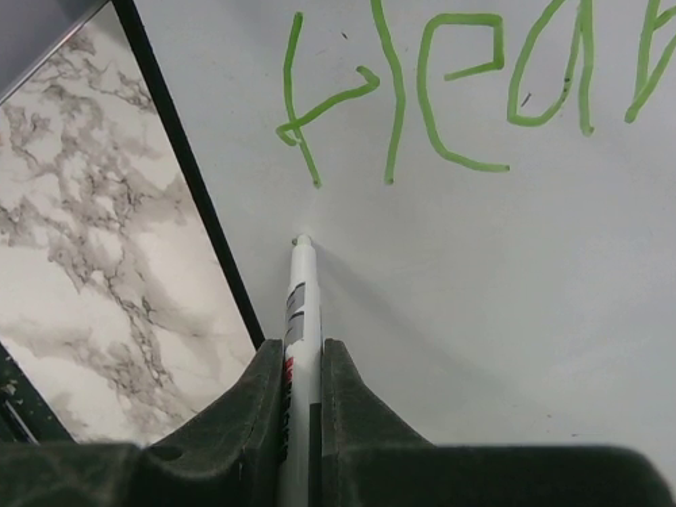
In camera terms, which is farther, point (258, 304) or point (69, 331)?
point (69, 331)

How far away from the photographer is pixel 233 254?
18.8cm

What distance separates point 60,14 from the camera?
549mm

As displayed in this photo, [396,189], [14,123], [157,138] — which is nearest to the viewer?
[396,189]

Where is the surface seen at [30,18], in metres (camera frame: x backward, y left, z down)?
(-0.530, 0.305, -0.233)

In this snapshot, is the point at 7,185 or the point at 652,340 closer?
the point at 652,340

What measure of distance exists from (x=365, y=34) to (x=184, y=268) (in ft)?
0.942

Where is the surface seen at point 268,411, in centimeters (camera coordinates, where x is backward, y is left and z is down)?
(-9.4, 1.3, 2.9)

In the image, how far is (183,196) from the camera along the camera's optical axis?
16.54 inches

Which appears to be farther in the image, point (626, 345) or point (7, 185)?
point (7, 185)

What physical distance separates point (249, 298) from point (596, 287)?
125 mm

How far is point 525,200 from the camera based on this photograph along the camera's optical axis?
0.170 meters

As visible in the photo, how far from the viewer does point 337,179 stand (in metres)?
0.169

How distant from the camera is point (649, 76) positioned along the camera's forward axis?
146mm

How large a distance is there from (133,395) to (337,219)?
261mm

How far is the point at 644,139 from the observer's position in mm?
156

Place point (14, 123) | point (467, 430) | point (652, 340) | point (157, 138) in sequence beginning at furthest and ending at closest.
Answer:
1. point (14, 123)
2. point (157, 138)
3. point (467, 430)
4. point (652, 340)

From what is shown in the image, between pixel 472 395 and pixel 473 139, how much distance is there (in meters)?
0.114

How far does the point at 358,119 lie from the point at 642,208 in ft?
0.308

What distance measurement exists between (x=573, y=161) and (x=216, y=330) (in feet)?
0.898

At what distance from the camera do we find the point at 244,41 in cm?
14.7

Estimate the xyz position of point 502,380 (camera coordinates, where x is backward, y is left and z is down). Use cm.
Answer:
(-21.7, -6.8, 5.2)

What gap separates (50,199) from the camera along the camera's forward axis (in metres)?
0.448
